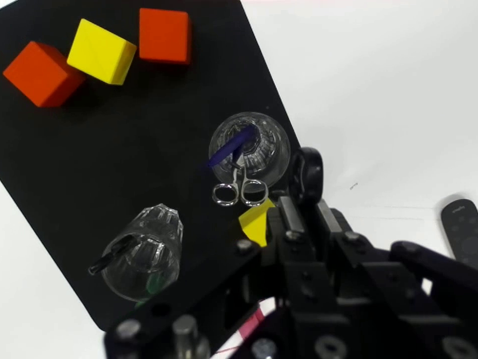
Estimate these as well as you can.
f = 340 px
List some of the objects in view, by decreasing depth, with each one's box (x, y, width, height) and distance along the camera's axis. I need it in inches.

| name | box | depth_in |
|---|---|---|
| clear glass cup | [102, 204, 81, 97] | 16.6 |
| yellow cube | [239, 198, 36, 49] | 16.3 |
| red cube | [3, 41, 82, 66] | 14.3 |
| yellow cube | [67, 18, 70, 67] | 14.2 |
| red cube | [139, 8, 52, 56] | 14.1 |

